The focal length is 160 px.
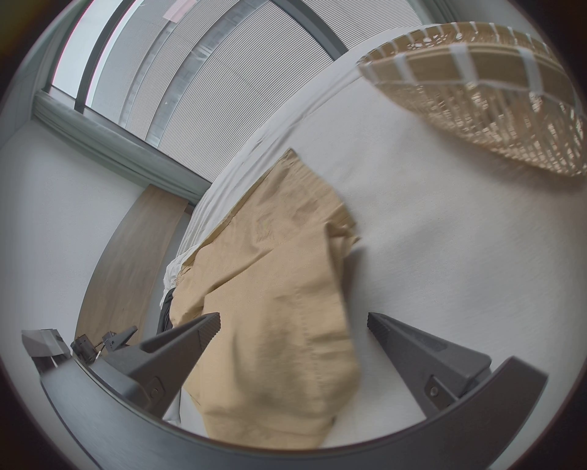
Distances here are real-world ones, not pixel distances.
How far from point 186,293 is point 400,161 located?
39.9cm

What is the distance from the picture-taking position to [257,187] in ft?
1.049

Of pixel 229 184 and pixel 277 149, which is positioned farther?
pixel 229 184

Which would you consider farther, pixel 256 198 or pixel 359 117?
pixel 256 198

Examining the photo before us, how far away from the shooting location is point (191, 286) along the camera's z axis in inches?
11.79

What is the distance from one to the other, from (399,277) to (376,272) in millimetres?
16

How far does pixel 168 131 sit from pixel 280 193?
4.374 ft

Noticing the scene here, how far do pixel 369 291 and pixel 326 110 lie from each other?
35.6 cm

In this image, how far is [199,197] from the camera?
4.041 ft

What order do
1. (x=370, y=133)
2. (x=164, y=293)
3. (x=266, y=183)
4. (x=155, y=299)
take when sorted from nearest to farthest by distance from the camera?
(x=370, y=133) < (x=266, y=183) < (x=164, y=293) < (x=155, y=299)

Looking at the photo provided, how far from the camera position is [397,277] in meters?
0.088

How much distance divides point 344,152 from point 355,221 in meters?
0.103

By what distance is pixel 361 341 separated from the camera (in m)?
0.087

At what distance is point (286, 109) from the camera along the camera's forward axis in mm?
574

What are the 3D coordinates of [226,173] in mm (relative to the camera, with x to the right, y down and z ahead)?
(-380, -350, 831)

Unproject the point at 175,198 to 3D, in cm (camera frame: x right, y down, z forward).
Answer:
(-101.4, -32.2, 116.0)

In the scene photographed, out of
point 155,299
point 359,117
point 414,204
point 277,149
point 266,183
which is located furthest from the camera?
point 155,299

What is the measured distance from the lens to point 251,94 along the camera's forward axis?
81.6cm

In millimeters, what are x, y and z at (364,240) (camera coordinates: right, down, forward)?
(55, 4, 116)

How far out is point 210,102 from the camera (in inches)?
31.61

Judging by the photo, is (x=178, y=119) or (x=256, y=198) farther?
(x=178, y=119)

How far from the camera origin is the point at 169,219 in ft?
3.418
